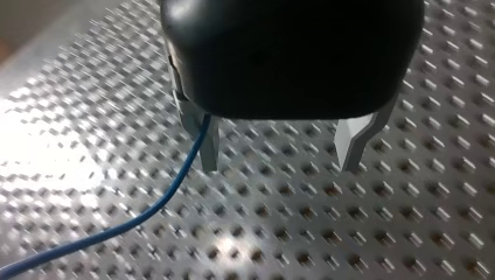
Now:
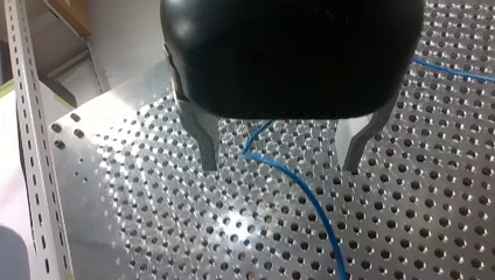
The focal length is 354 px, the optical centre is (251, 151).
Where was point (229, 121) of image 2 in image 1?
[140, 57]
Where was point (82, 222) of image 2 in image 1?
out of view
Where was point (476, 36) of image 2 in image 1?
out of view
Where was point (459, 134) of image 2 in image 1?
out of view
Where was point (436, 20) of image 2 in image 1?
out of view
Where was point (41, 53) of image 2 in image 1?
out of view
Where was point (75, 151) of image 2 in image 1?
out of view
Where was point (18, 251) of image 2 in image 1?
out of view
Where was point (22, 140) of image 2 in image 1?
out of view
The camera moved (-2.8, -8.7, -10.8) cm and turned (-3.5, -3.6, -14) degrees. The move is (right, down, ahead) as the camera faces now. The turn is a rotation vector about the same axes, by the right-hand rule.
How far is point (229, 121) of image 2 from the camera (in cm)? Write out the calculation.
Same point in image 1: (140, 57)
Lens distortion: small
Without the rotation = (140, 57) rotated by (3.5, 3.6, 14) degrees = (190, 14)
Disparity in y = 14 − 121 = -107 px
Pixels from centre = 14 − 151 = -137 px
Depth = (focal length × move down − pixels from centre × move ahead) / disparity = (354 × (-8.7) − (-137) × (-10.8)) / (-107) = (-3079.8 − 1479.6) / (-107) = -4559.4 / (-107) = 42.6 cm
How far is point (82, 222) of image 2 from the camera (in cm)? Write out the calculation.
Same point in image 1: out of view, so can't triangulate
Depth ≈ 41.7 cm
